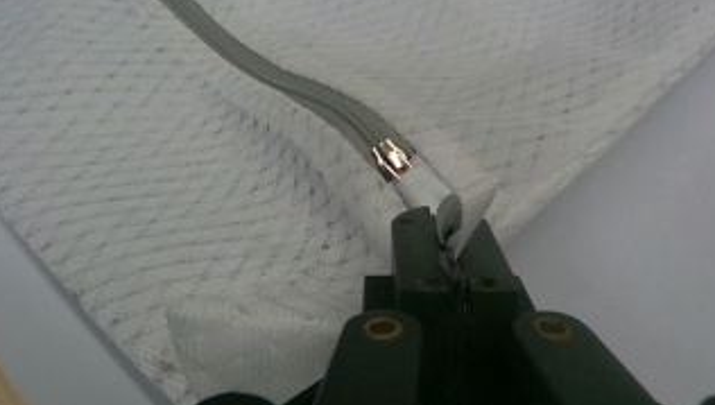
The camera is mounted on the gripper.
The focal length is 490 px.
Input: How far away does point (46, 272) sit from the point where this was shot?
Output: 0.156 m
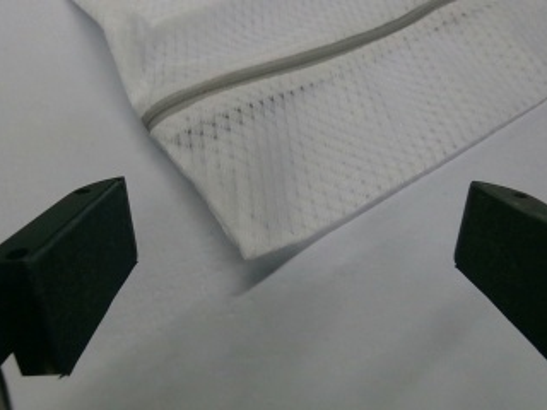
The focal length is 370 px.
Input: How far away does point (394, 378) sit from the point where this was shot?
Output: 0.119 m
